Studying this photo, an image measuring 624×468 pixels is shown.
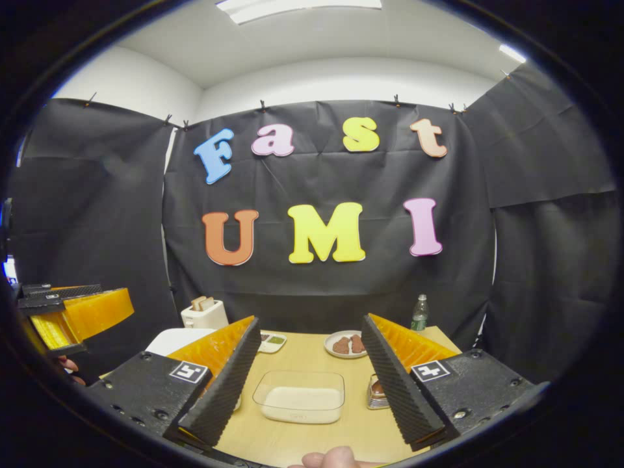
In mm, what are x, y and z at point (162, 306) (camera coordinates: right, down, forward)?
(-749, 408, 790)

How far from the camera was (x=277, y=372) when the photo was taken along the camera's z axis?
1.771 ft

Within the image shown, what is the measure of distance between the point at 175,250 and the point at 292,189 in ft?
2.476

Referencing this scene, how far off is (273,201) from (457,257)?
1.000m

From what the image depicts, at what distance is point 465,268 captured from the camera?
85.9 centimetres

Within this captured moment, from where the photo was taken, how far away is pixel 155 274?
802 mm

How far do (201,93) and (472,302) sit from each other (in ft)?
9.151

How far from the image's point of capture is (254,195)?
1.038 m

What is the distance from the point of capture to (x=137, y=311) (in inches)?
27.75

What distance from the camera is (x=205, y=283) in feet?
3.217

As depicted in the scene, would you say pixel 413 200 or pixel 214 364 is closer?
pixel 214 364

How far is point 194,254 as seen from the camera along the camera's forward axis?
995mm

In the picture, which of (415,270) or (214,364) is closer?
(214,364)

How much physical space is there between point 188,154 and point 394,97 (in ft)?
4.722

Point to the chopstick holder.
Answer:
(374, 396)

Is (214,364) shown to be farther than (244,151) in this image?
No

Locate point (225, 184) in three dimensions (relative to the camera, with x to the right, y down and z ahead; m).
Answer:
(-0.465, -0.308, 1.040)

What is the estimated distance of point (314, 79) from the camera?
1.226 meters
